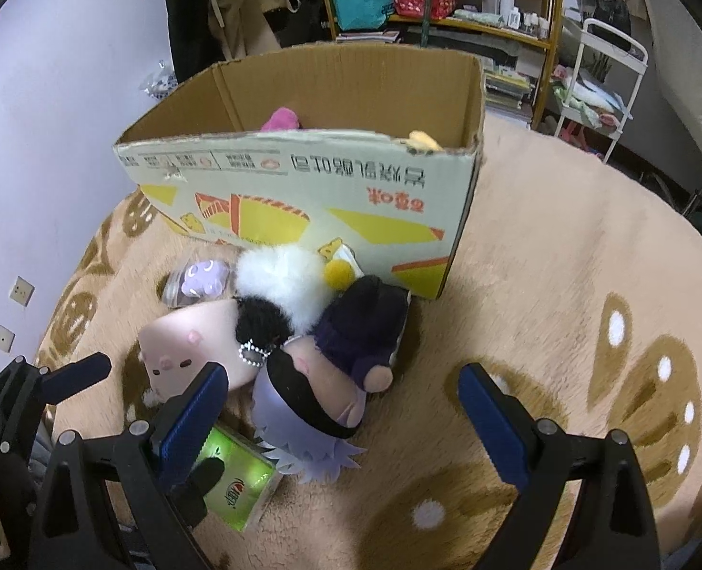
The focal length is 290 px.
Give me the difference in range between the spot at pixel 210,63 and the spot at pixel 556,439, the first being farther. Round it.
About 59 cm further away.
what is distance of the spot at pixel 363,391 to the camera
Round it.
Roughly 14 cm.
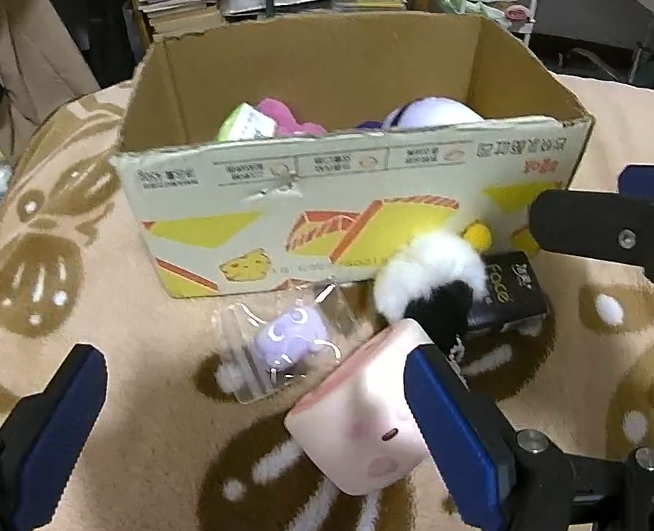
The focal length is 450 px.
what is distance of the spot at pixel 451,337 to the camera
Round it.
Roughly 22 cm.
